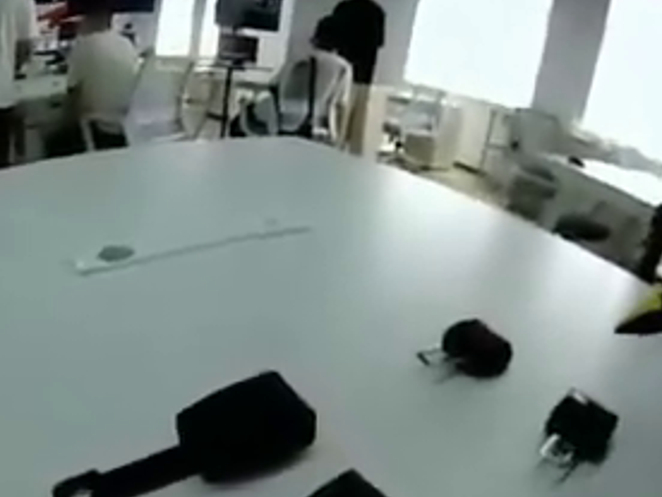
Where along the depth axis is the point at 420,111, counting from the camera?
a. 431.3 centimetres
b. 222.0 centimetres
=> a
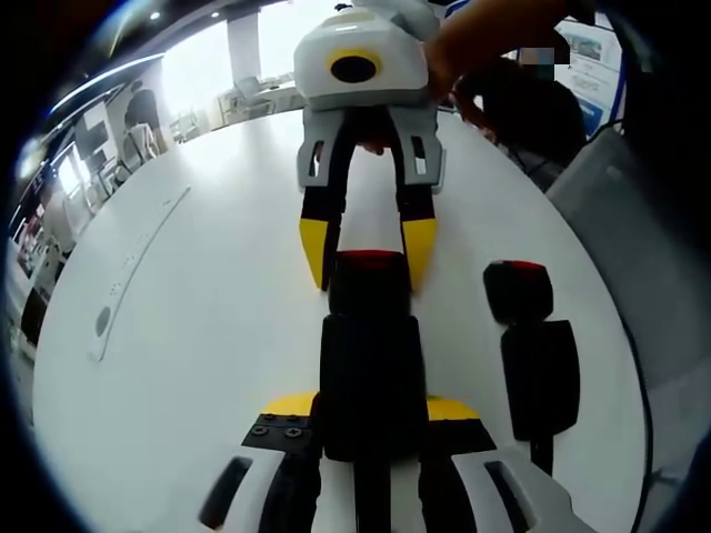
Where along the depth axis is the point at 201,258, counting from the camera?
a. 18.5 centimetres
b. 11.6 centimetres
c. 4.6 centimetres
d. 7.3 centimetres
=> a
